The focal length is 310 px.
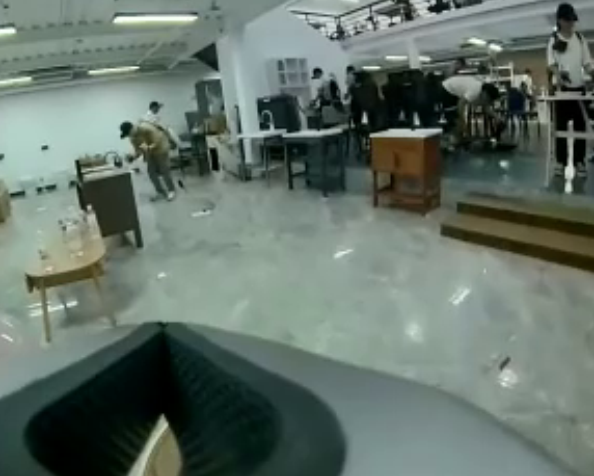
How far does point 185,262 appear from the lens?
2431 millimetres

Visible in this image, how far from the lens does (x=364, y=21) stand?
187.75 inches

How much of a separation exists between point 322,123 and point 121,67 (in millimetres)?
3288

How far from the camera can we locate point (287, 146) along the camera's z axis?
4293 mm

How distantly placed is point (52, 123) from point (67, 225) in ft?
11.46

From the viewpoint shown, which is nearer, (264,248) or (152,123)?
(264,248)

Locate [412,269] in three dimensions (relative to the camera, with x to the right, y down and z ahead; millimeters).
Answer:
(770, 216, 2256)

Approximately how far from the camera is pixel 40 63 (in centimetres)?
313.8

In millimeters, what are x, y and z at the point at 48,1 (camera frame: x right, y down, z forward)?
(-2516, -2567, 2028)

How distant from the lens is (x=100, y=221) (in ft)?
7.58

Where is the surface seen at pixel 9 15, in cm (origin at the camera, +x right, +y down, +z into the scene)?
(-310.2, -250.3, 194.0)

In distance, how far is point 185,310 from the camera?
72.92 inches

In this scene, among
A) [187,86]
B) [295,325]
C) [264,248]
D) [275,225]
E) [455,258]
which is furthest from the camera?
[187,86]

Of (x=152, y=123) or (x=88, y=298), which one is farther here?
(x=152, y=123)

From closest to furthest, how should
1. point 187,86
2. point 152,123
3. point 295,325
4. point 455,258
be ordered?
1. point 295,325
2. point 455,258
3. point 152,123
4. point 187,86

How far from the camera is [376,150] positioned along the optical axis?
3.19 m

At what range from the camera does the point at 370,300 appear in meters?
1.96

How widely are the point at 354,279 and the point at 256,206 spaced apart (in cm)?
184.8

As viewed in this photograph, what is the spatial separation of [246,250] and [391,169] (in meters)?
1.61

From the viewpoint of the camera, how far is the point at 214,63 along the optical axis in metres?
4.73

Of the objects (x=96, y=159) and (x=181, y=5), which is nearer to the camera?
(x=181, y=5)

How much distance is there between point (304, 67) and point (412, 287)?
4.31 meters

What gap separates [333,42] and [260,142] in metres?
2.23
